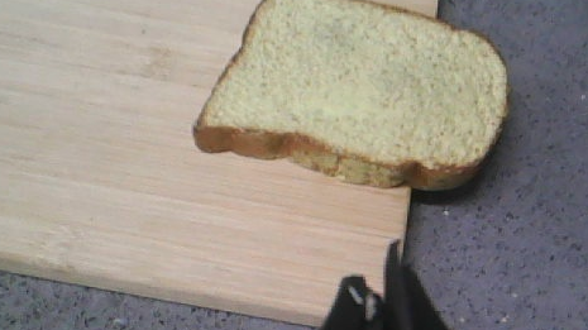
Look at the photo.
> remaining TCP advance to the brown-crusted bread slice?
7.9 inches
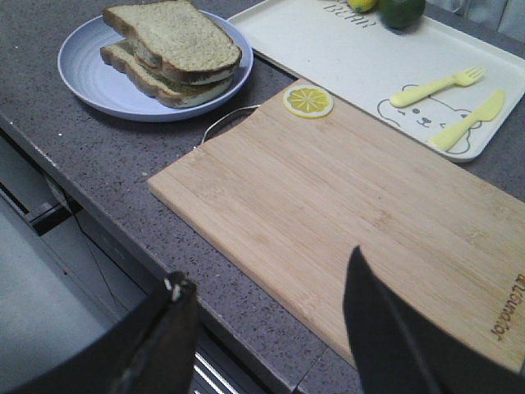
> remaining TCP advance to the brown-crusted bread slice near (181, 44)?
15.0 inches
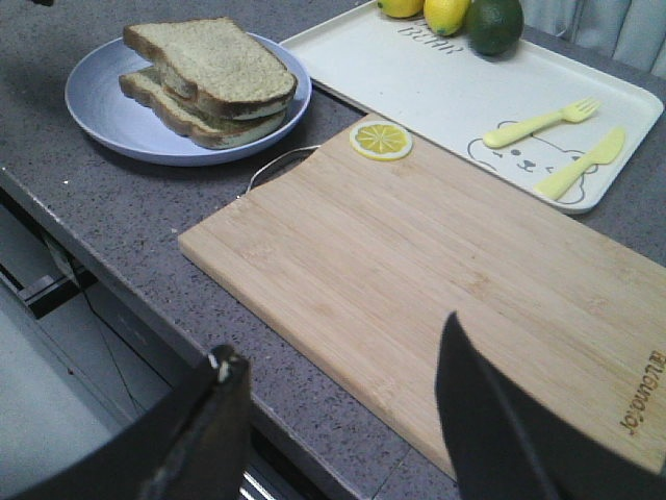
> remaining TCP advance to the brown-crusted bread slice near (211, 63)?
15.3 inches
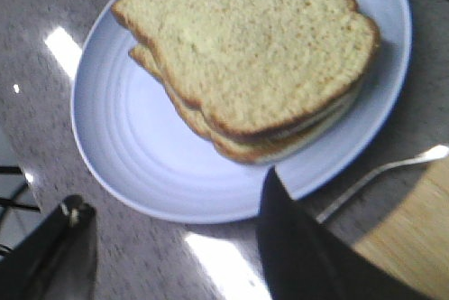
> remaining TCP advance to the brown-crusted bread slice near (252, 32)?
5.9 inches
